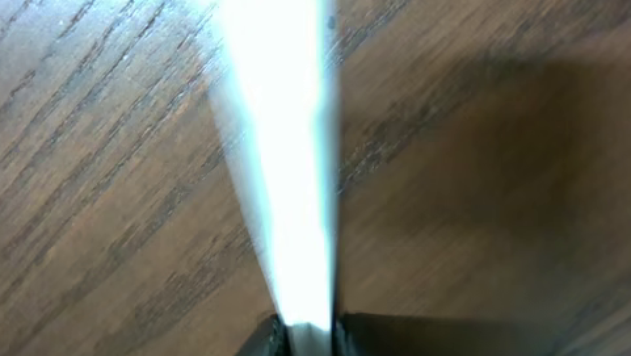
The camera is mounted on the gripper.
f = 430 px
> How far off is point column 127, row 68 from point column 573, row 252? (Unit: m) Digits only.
0.096
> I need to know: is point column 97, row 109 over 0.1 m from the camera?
no
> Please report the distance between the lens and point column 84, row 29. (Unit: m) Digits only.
0.074
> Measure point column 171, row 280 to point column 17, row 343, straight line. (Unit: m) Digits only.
0.040
